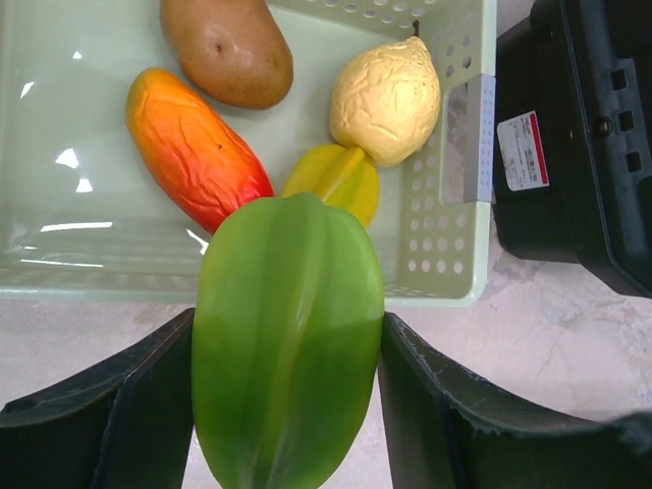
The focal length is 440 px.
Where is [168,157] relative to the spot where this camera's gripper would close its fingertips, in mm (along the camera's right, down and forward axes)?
(-74, -72, 88)

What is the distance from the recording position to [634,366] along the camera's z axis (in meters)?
0.444

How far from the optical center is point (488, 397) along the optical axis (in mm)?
79

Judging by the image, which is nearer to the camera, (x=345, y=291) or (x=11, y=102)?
(x=345, y=291)

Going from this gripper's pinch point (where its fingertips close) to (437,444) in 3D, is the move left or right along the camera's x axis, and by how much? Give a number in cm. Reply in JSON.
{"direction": "right", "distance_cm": 3.1}

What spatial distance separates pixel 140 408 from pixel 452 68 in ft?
0.933

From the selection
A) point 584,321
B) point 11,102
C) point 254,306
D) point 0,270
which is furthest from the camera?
point 584,321

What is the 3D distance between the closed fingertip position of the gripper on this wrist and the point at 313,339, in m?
0.036

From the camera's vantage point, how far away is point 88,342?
26.2cm

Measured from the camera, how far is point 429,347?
108mm

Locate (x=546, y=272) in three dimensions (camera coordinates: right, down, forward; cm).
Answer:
(19.9, 2.5, 40.2)

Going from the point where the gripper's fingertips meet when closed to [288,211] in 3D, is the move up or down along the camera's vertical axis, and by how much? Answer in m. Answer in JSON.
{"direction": "up", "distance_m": 0.035}

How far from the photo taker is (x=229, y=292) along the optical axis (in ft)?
0.382

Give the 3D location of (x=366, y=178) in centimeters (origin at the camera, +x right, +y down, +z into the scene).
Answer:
(2.6, -4.2, 28.6)

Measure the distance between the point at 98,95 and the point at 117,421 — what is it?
0.808 feet

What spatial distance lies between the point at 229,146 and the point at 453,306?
0.523 feet

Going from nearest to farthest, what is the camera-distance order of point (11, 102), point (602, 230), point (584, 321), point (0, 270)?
1. point (0, 270)
2. point (11, 102)
3. point (602, 230)
4. point (584, 321)

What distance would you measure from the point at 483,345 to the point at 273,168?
0.230m

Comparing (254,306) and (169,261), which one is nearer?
(254,306)

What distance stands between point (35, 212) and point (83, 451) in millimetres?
234

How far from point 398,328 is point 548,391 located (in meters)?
0.351

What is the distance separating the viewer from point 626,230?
0.266m

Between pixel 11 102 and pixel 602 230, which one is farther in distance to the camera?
pixel 602 230

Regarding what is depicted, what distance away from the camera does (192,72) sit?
0.250 m

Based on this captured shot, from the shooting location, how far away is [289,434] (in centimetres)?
11.2

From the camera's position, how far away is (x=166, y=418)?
0.100 meters

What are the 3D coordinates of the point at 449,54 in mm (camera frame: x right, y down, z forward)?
(83, -128, 297)
